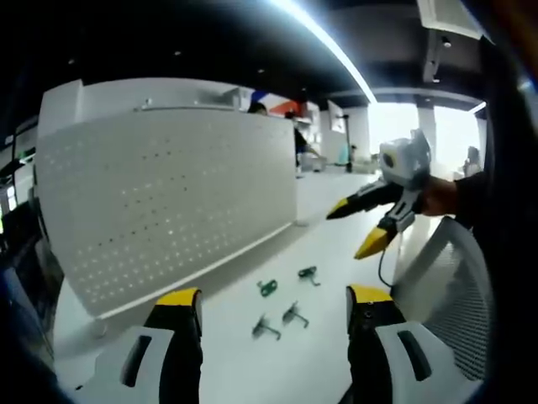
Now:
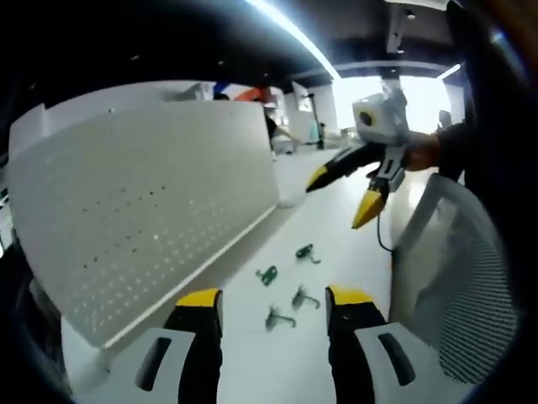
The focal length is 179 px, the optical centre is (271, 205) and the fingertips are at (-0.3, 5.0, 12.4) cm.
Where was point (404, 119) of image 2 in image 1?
[424, 163]
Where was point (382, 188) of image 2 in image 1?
[388, 227]
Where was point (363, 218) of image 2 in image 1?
[367, 251]
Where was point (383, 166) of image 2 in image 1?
[396, 207]
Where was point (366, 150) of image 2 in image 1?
[386, 189]
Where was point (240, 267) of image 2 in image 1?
[244, 275]
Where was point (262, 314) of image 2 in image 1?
[252, 322]
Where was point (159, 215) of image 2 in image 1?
[176, 213]
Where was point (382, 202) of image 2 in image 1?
[387, 239]
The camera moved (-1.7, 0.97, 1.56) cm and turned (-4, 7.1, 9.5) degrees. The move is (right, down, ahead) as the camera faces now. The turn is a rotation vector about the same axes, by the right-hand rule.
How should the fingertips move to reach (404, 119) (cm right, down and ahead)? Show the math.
Same point in image 1: (424, 163)
Lens distortion: too large to triangulate
Depth by eye ~ 17.3 cm
Right of the camera ~ 18.1 cm
Down from the camera ~ -11.7 cm
From the fingertips = (right, down, depth) - fingertips = (18.1, -11.7, 17.3) - (-0.3, 5.0, 12.4) = (18.4, -16.7, 4.9) cm
Between the fingers? no
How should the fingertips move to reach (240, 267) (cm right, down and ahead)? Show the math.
Same point in image 1: (244, 275)
Lens distortion: small
Corrected for the turn = (244, 275) rotated by (4, -7.1, -9.5) degrees = (233, 268)
Parallax in x = 233 - 240 = -7 px, too small to triangulate
Depth by eye ~ 36.5 cm
Right of the camera ~ -6.6 cm
Down from the camera ~ 13.1 cm
From the fingertips = (right, down, depth) - fingertips = (-6.6, 13.1, 36.5) - (-0.3, 5.0, 12.4) = (-6.3, 8.1, 24.1) cm
Between the fingers? no
